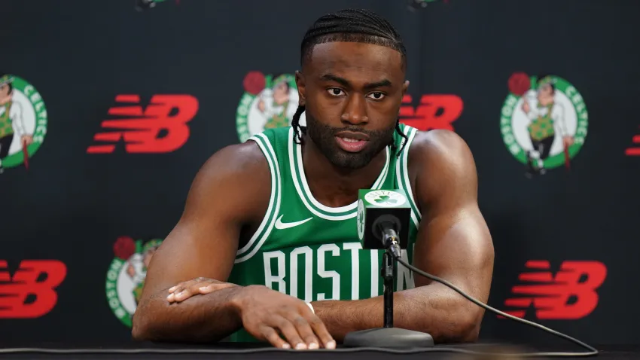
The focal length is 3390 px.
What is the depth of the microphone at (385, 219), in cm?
502.4
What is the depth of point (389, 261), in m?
4.996
